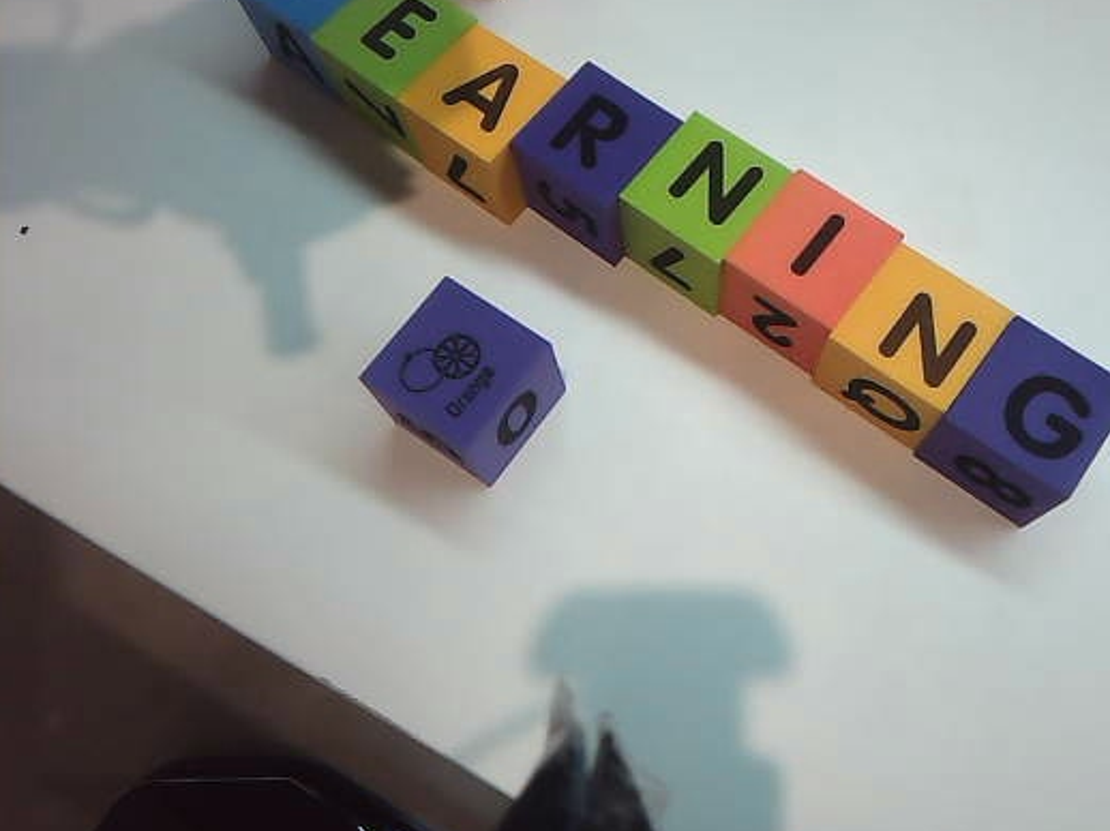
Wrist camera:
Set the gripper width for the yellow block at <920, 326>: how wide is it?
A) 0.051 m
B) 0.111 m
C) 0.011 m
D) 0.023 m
A

